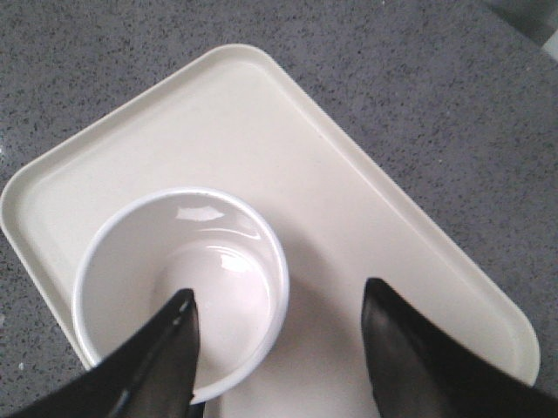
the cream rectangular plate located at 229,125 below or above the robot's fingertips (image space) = above
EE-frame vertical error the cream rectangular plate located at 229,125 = 1.0 centimeters up
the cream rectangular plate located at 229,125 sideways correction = 3.9 centimeters left
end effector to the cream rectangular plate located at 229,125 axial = 22.0 centimeters
